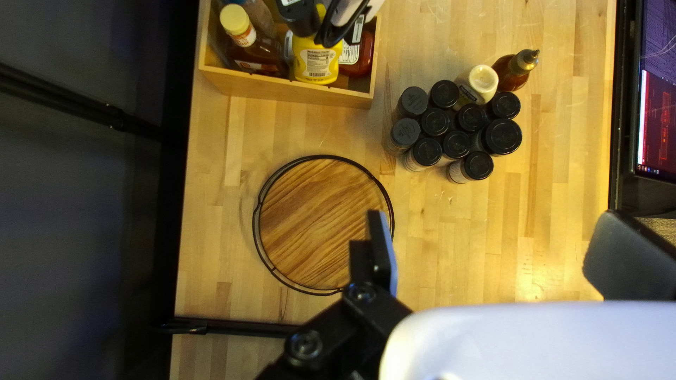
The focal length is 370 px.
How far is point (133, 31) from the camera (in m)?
0.760
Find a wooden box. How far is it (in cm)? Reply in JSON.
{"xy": [348, 93], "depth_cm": 60.3}
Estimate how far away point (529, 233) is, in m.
0.666
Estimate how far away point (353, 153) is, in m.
0.674
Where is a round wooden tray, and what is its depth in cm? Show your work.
Location: (318, 195)
Edge pixels: (270, 271), (365, 169)
Span in pixels = sqrt((365 - 270)**2 + (271 - 169)**2) = 139 px
Physical span ~ 24.5 cm
Depth = focal length * physical span / span in pixels = 370 * 24.5 / 139 = 65.2 cm
